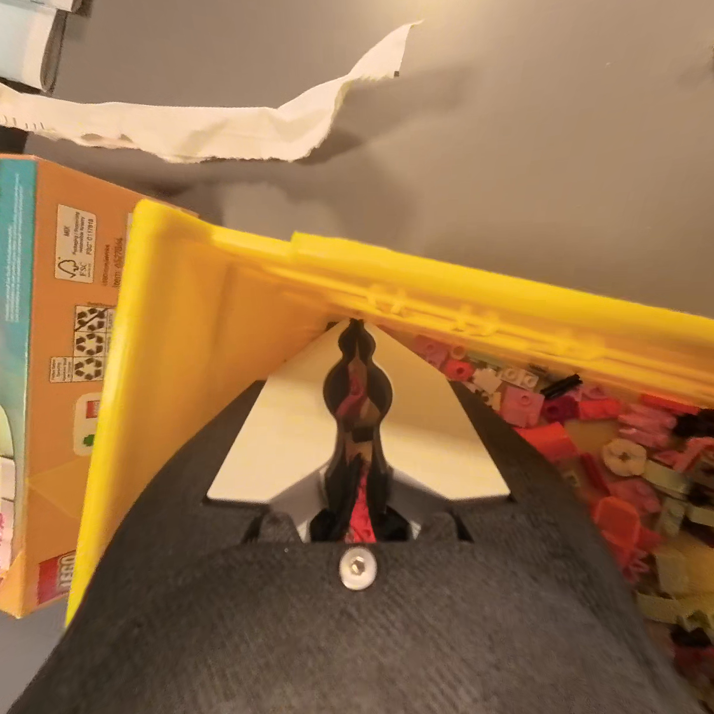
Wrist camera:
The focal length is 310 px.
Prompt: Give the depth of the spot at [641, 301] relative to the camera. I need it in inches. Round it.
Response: approximately 5 inches

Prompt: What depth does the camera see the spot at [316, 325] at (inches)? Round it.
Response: approximately 6 inches

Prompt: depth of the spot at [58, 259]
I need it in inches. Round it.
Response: approximately 5 inches

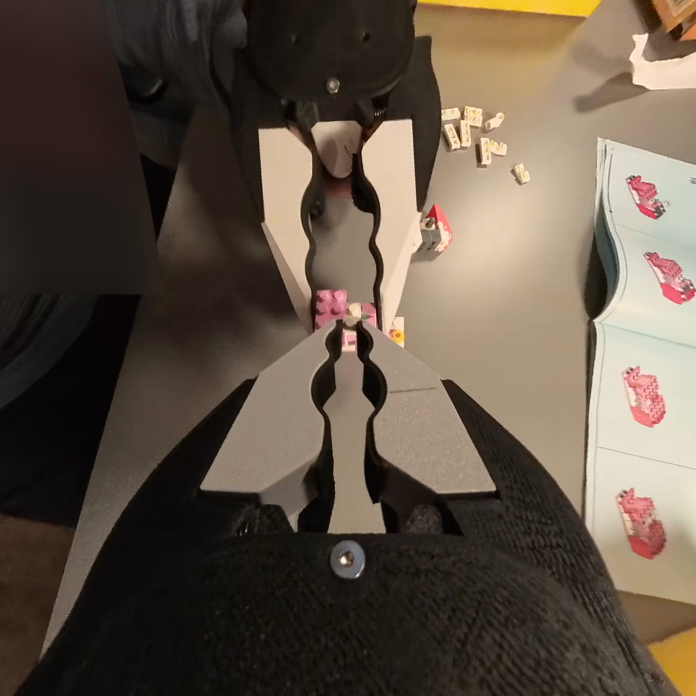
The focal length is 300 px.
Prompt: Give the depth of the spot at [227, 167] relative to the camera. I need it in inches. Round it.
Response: approximately 10 inches

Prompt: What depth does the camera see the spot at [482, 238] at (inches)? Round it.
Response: approximately 10 inches

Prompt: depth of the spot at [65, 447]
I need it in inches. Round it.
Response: approximately 10 inches

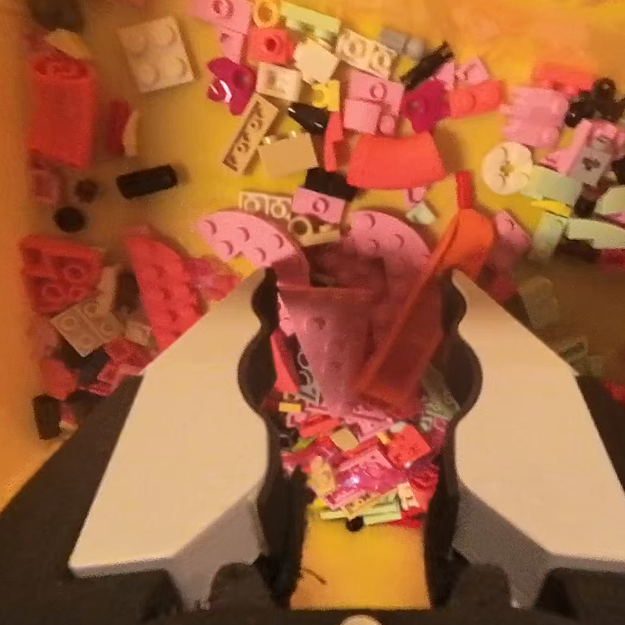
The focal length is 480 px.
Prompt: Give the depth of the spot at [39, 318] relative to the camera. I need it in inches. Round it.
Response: approximately 7 inches

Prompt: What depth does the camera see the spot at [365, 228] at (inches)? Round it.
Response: approximately 6 inches

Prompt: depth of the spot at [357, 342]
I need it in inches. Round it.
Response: approximately 6 inches

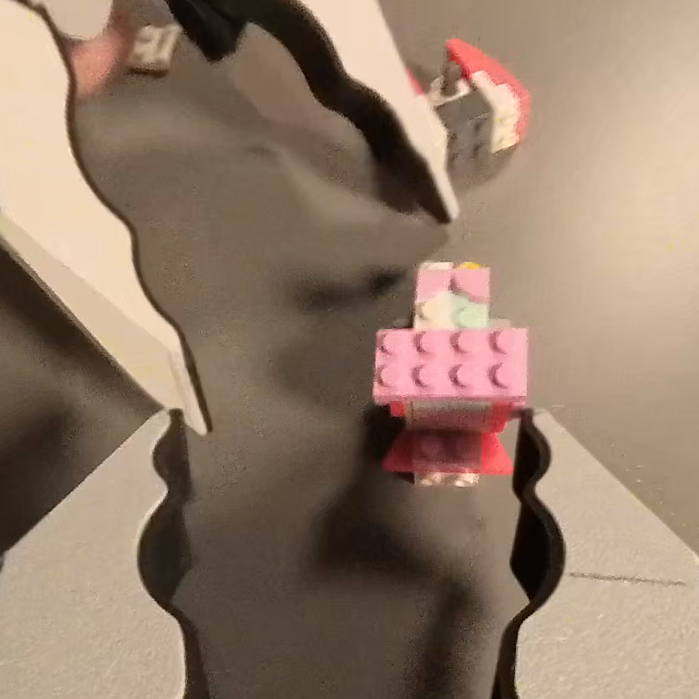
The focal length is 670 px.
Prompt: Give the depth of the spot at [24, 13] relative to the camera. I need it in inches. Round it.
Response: approximately 6 inches

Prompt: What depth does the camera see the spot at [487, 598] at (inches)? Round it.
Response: approximately 6 inches

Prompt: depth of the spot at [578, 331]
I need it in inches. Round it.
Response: approximately 7 inches

